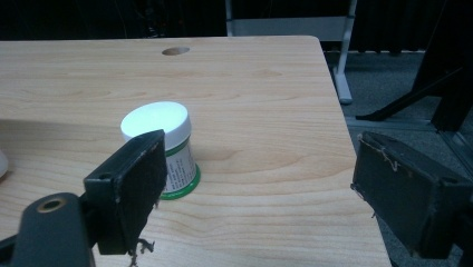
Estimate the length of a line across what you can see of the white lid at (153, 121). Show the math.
Real size: about 4.2 cm
Edge pixels: (126, 116), (190, 130)
Size in pixels = sqrt((190 - 126)^2 + (130 - 116)^2) = 66 px
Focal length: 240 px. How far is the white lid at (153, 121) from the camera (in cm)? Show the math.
Depth = focal length * real size / size in pixels = 240 * 4.2 / 66 = 15.3 cm
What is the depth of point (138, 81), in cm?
32.9
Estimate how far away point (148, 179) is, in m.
0.079
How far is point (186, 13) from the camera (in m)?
1.749
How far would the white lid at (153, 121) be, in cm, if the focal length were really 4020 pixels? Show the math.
Depth = focal length * real size / size in pixels = 4020 * 4.2 / 66 = 255.8 cm
